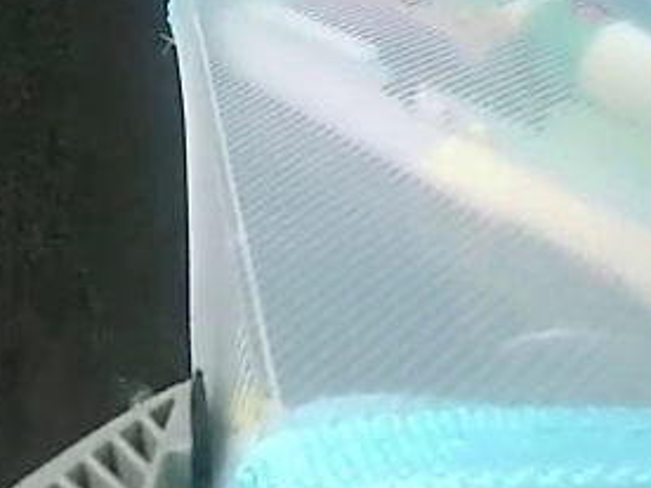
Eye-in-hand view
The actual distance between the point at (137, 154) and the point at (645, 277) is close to 17.7 cm.
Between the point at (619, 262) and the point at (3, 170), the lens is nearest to the point at (619, 262).
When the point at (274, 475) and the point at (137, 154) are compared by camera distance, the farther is the point at (137, 154).
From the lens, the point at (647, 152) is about 23.4 cm away.
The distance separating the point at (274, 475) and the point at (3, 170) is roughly 25.3 cm.
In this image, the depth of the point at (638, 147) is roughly 23.6 cm.
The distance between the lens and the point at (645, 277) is 20.7 cm.
